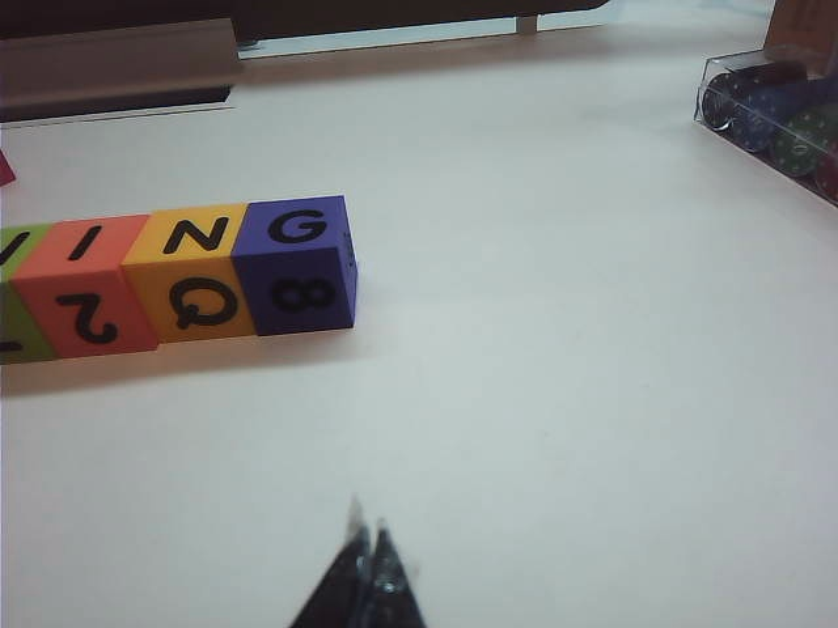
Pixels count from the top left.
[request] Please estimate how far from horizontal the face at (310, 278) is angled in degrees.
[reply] 89 degrees
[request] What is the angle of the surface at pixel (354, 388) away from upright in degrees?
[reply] 90 degrees
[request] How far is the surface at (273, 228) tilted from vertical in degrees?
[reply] 89 degrees
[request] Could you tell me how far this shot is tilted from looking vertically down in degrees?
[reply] 51 degrees
